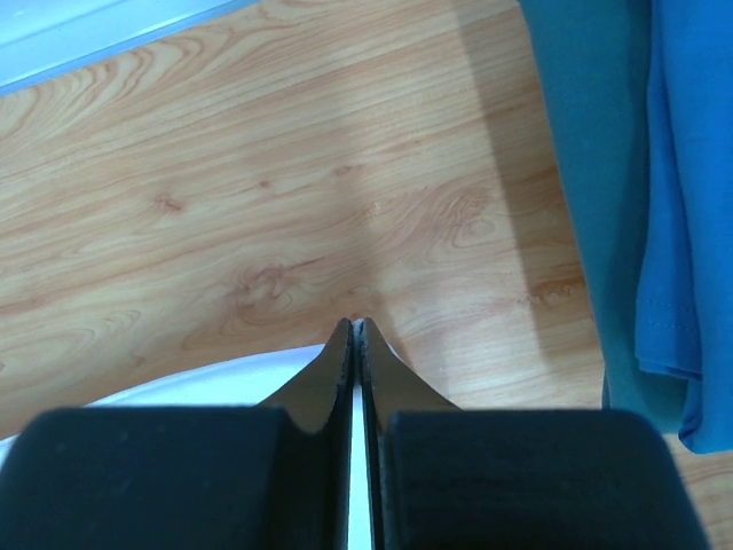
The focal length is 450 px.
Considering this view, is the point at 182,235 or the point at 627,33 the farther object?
the point at 182,235

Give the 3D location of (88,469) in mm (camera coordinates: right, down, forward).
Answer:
(-19, 14, 31)

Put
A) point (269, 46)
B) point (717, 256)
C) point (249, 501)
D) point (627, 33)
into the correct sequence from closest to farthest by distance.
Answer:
point (249, 501) < point (717, 256) < point (627, 33) < point (269, 46)

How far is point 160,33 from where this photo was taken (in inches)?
9.71

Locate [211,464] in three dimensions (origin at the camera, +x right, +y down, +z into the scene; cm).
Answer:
(-1.1, 1.4, 3.1)

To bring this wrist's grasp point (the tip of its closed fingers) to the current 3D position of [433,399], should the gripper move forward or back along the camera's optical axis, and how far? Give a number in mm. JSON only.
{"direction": "back", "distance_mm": 66}

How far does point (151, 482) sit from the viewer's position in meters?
0.03

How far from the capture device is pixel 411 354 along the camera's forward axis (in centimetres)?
24.9

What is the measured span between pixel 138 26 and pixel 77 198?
0.340 feet

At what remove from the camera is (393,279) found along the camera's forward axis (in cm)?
24.7

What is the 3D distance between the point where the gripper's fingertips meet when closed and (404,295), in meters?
0.10

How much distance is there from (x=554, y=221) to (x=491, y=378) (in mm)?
92

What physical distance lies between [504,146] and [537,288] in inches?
3.10

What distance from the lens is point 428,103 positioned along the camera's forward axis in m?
0.24

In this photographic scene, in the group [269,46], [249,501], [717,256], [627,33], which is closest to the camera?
[249,501]

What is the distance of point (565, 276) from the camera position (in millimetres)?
240

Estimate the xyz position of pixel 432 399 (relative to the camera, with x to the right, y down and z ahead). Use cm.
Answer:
(1.3, 2.4, 8.3)

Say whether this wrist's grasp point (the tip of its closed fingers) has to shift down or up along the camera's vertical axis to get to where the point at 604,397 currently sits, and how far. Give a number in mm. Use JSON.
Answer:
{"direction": "down", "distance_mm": 36}

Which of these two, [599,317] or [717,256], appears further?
[599,317]

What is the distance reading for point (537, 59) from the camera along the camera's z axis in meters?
0.17

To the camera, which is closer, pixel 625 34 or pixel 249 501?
pixel 249 501

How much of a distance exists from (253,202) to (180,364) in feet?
0.34

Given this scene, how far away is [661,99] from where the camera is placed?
0.489ft

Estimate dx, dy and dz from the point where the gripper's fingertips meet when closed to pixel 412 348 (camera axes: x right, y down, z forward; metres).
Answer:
(0.030, 0.022, 0.100)

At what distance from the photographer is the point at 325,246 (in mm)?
248

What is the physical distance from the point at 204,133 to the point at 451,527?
0.26 metres

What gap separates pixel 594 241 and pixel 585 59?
68 millimetres
